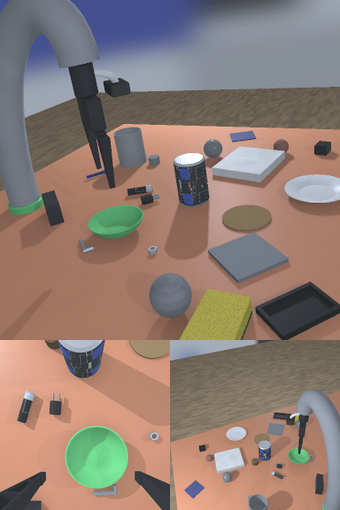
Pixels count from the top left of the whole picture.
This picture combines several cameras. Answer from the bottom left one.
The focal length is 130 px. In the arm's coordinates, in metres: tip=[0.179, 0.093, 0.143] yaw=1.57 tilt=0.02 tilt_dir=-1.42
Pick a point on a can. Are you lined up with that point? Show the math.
Can: pixel (82, 355)
Where the gripper would land: (89, 454)
Offset right in the picture ≈ -0.010 m
Offset up in the picture ≈ 0.163 m
Picture right, in the arm's axes = (cos(yaw), sin(yaw)) = (cos(1.57), sin(1.57)) = (0.001, 1.000)
Picture up, in the arm's axes = (-sin(yaw), cos(yaw)) = (-1.000, 0.001)
Move = offset right × picture right + offset up × picture up = -0.010 × (0.001, 1.000) + 0.163 × (-1.000, 0.001) = (-0.163, -0.010) m
New position = tip + move = (0.179, 0.093) + (-0.163, -0.010) = (0.016, 0.083) m
Length of the move = √((-0.163)² + (-0.010)²) = 0.163 m
Lined up (within 0.02 m)? 0.163 ≥ 0.02, so no
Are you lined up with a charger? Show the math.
Charger: pixel (55, 406)
Where the gripper would land: (89, 454)
Offset right in the picture ≈ -0.069 m
Offset up in the picture ≈ 0.101 m
Picture right, in the arm's axes = (cos(yaw), sin(yaw)) = (cos(1.57), sin(1.57)) = (0.001, 1.000)
Picture up, in the arm's axes = (-sin(yaw), cos(yaw)) = (-1.000, 0.001)
Move = offset right × picture right + offset up × picture up = -0.069 × (0.001, 1.000) + 0.101 × (-1.000, 0.001) = (-0.101, -0.069) m
New position = tip + move = (0.179, 0.093) + (-0.101, -0.069) = (0.078, 0.024) m
Length of the move = √((-0.101)² + (-0.069)²) = 0.122 m
Lined up (within 0.02 m)? 0.122 ≥ 0.02, so no
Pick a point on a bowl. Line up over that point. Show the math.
Bowl: pixel (96, 457)
Where the gripper would land: (89, 454)
Offset right in the picture ≈ 0.015 m
Offset up in the picture ≈ -0.007 m
Picture right, in the arm's axes = (cos(yaw), sin(yaw)) = (cos(1.57), sin(1.57)) = (0.001, 1.000)
Picture up, in the arm's axes = (-sin(yaw), cos(yaw)) = (-1.000, 0.001)
Move = offset right × picture right + offset up × picture up = 0.015 × (0.001, 1.000) + (-0.007) × (-1.000, 0.001) = (0.007, 0.015) m
New position = tip + move = (0.179, 0.093) + (0.007, 0.015) = (0.186, 0.108) m
Length of the move = √(0.007² + 0.015²) = 0.017 m
Lined up before the move (within 0.02 m)? 0.017 < 0.02, so yes
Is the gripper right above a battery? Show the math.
Battery: pixel (25, 407)
Where the gripper would land: (89, 454)
Offset right in the picture ≈ -0.132 m
Offset up in the picture ≈ 0.100 m
Picture right, in the arm's axes = (cos(yaw), sin(yaw)) = (cos(1.57), sin(1.57)) = (0.001, 1.000)
Picture up, in the arm's axes = (-sin(yaw), cos(yaw)) = (-1.000, 0.001)
Move = offset right × picture right + offset up × picture up = -0.132 × (0.001, 1.000) + 0.100 × (-1.000, 0.001) = (-0.100, -0.132) m
New position = tip + move = (0.179, 0.093) + (-0.100, -0.132) = (0.079, -0.039) m
Length of the move = √((-0.100)² + (-0.132)²) = 0.166 m
Lined up (within 0.02 m)? 0.166 ≥ 0.02, so no
